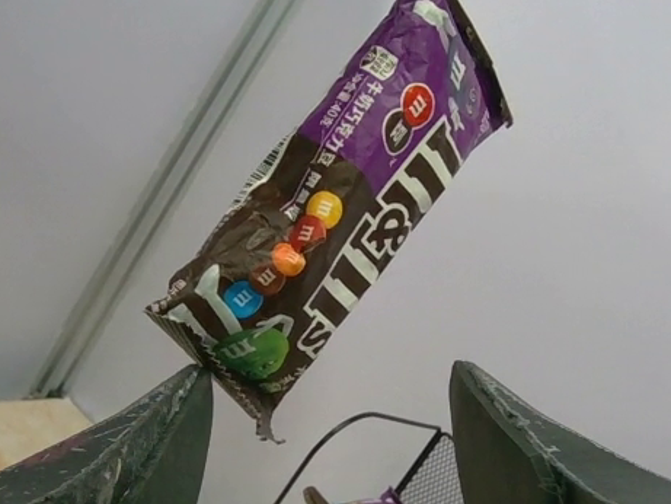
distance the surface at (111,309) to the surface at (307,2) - 16.9 inches
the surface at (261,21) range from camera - 29.0 inches
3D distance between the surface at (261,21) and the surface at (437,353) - 16.7 inches
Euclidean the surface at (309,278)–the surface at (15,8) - 19.9 inches
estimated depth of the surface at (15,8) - 20.8 inches
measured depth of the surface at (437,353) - 24.4 inches
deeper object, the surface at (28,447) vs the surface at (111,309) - the surface at (111,309)
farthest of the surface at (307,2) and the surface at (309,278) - the surface at (307,2)
